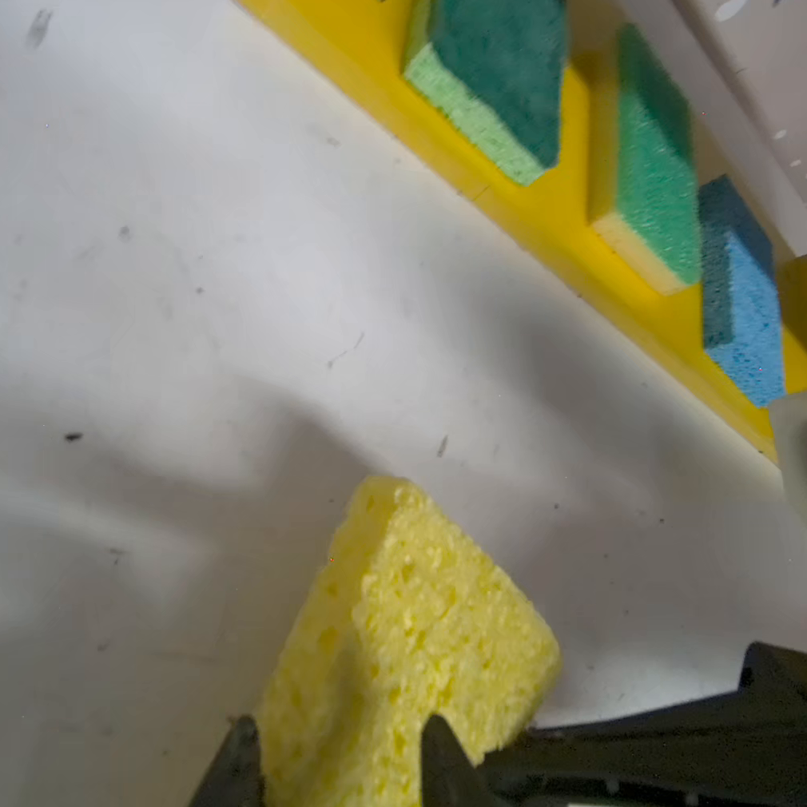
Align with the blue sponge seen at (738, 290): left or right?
Right
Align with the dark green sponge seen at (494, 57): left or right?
Right
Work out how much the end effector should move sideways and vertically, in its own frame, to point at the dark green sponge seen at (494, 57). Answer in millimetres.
56 mm right / 113 mm up
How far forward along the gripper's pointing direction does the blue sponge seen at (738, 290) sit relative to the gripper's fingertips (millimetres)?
259 mm
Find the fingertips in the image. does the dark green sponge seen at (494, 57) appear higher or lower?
Higher
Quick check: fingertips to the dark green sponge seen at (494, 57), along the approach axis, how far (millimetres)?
167 mm
